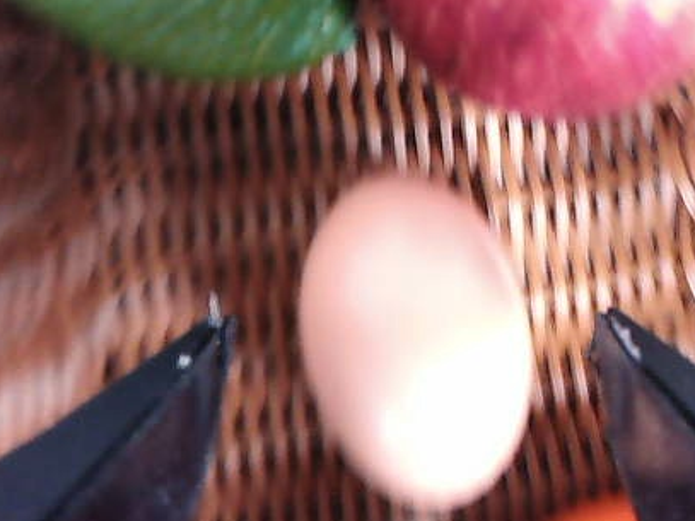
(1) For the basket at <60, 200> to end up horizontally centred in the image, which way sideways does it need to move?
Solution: Right
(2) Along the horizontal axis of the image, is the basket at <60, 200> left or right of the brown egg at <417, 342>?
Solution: Left
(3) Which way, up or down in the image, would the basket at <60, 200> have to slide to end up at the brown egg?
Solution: Down
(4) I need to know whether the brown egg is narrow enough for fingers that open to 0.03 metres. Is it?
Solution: Nope
